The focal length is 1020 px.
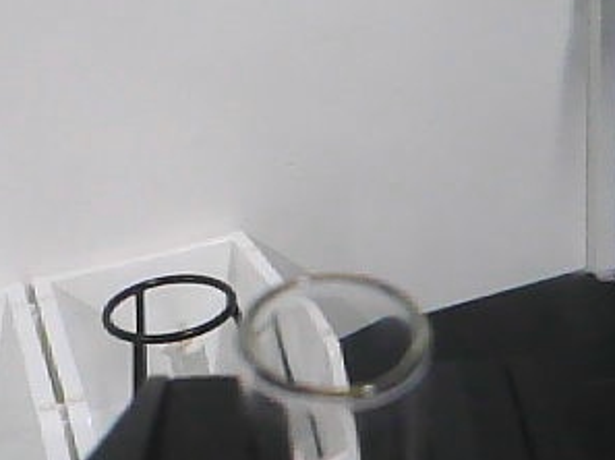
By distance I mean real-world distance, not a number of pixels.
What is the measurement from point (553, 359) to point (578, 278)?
133 millimetres

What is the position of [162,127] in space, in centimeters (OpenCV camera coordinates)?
(-10.1, -7.2, 72.0)

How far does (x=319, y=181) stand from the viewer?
0.780 m

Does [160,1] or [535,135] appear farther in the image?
[535,135]

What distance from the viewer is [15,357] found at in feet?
2.158

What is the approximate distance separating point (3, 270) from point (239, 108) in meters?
0.198

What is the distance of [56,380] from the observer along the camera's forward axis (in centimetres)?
60.8

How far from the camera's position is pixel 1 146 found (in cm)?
68.3

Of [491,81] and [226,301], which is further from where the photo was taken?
[491,81]

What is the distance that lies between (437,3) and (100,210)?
29.3cm

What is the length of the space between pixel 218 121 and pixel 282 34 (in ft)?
0.254

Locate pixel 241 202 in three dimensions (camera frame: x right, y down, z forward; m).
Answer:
(-0.048, -0.020, 0.762)

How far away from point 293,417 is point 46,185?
62.6 cm

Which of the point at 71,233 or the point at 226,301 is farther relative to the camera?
the point at 71,233

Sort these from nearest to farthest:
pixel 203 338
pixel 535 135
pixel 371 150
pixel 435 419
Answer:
pixel 435 419
pixel 203 338
pixel 371 150
pixel 535 135

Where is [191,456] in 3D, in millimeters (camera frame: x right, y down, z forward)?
(-11, 22, 100)

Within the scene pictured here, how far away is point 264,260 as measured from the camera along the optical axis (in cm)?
71.9

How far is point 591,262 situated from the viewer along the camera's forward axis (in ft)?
2.941

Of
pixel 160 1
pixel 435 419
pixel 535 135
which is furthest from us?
pixel 535 135

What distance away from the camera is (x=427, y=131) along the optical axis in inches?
31.52

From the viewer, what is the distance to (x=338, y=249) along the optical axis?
0.808m

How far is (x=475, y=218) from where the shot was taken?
846mm

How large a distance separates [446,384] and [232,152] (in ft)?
2.124
